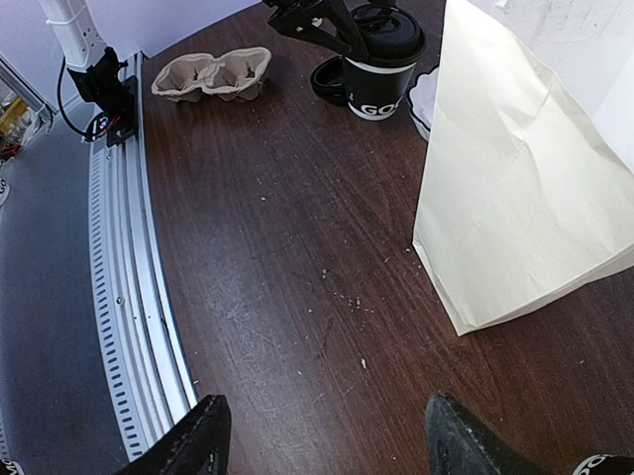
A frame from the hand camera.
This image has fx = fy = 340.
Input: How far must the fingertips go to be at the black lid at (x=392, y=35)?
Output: 30.2 centimeters in a straight line.
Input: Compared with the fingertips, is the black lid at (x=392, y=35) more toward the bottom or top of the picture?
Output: The black lid at (x=392, y=35) is closer to the top edge than the fingertips.
